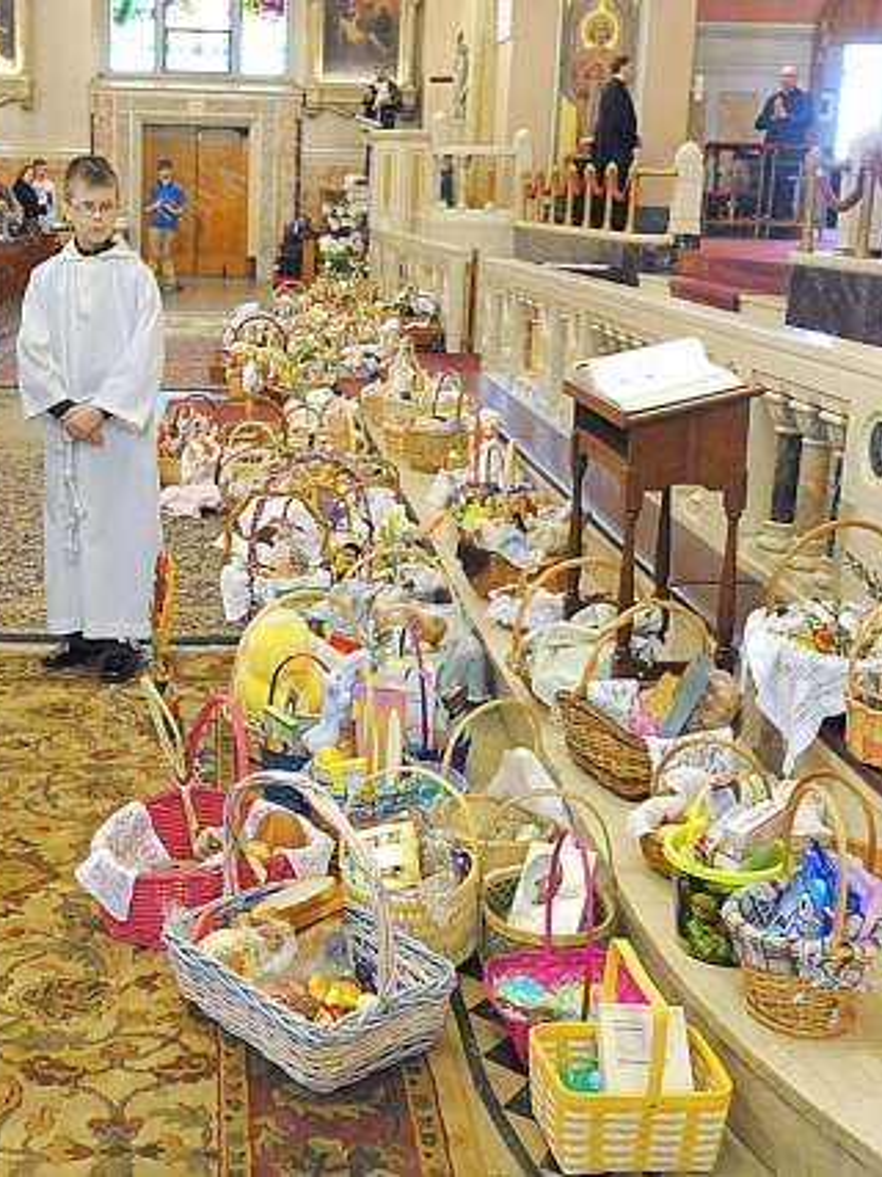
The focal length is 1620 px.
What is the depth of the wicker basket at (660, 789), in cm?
339.3
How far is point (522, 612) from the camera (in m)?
4.371
